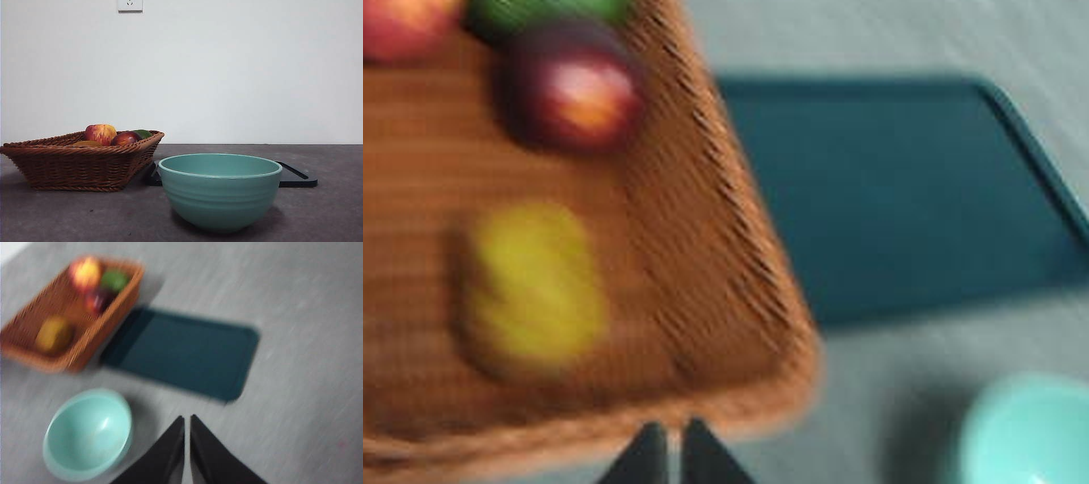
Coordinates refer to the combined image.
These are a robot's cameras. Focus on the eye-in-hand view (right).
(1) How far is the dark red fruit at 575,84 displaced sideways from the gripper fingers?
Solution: Left: 4.4 cm.
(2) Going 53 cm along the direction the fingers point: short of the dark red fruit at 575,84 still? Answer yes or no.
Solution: No.
